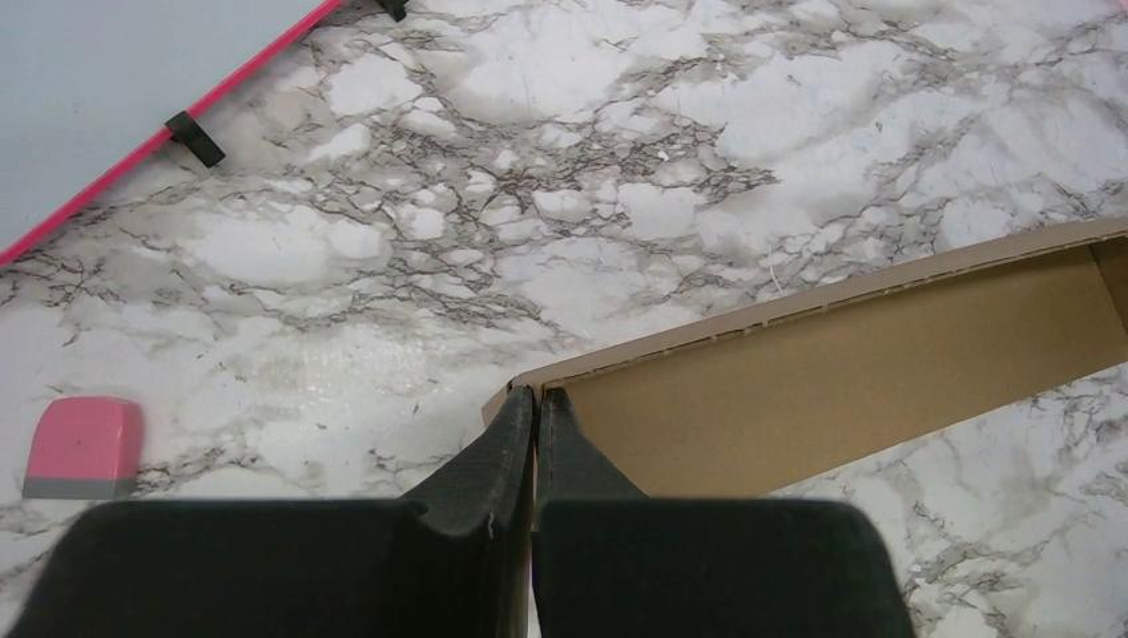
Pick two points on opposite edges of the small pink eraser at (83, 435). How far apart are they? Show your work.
Physical span ≈ 5.2 cm
Endpoints: (83, 398), (83, 497)
Span in the image = 497 - 398 = 99 px
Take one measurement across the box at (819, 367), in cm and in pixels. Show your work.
Physical span ≈ 6.4 cm
Endpoints: (799, 294), (846, 462)
Span in the image = √((846 - 799)² + (462 - 294)²) = 174 px
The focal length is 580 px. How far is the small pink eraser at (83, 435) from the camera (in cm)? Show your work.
Distance from the camera = focal length × physical span / span in the image = 580 × 5.2 / 99 = 30.5 cm
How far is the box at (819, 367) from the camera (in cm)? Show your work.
Distance from the camera = focal length × physical span / span in the image = 580 × 6.4 / 174 = 21.3 cm
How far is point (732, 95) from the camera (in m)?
0.426
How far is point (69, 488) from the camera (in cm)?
29.5
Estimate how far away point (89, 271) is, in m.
0.326
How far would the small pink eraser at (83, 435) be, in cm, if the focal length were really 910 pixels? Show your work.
Distance from the camera = focal length × physical span / span in the image = 910 × 5.2 / 99 = 47.8 cm
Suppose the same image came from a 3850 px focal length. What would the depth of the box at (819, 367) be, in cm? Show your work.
Distance from the camera = focal length × physical span / span in the image = 3850 × 6.4 / 174 = 141.6 cm
